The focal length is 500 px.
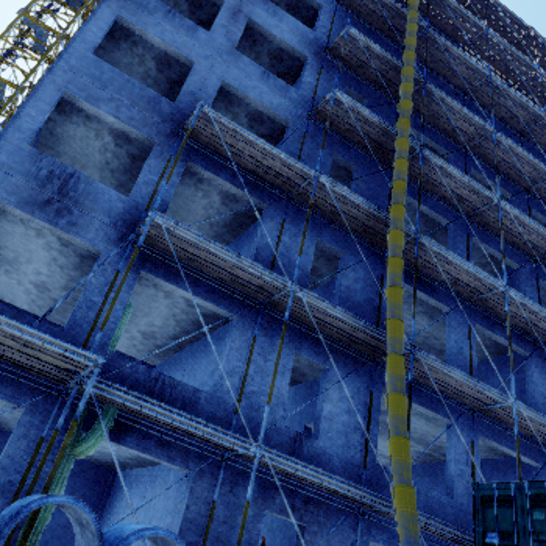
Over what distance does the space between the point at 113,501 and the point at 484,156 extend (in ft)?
68.4

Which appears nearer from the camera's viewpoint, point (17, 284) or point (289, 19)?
point (17, 284)

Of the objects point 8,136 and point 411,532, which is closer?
point 411,532

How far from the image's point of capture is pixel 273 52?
20.5 metres

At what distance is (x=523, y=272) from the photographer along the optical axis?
2217 cm

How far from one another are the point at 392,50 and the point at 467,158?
6.24m

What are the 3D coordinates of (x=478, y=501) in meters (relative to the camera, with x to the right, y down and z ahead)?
(4.56, 5.06, 12.24)

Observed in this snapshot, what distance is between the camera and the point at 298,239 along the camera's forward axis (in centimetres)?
1595

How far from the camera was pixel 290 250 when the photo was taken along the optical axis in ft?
51.2

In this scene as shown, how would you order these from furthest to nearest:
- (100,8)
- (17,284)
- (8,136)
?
(17,284) → (100,8) → (8,136)

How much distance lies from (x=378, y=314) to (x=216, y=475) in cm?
721

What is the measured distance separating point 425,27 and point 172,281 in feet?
57.9

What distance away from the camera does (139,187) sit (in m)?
13.4

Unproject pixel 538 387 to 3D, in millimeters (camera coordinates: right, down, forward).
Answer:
(9660, 4060, 19700)

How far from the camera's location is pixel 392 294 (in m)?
13.6

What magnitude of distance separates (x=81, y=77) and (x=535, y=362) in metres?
19.0

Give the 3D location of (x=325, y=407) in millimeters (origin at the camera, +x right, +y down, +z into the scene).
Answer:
(1364, 3601, 14236)

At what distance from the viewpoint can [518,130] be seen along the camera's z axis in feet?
87.1

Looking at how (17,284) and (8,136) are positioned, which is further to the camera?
(17,284)

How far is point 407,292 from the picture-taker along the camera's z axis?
19.2 metres

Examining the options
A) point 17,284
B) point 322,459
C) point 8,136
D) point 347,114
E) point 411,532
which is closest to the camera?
point 411,532

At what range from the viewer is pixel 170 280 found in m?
13.0

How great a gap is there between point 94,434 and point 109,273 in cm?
376
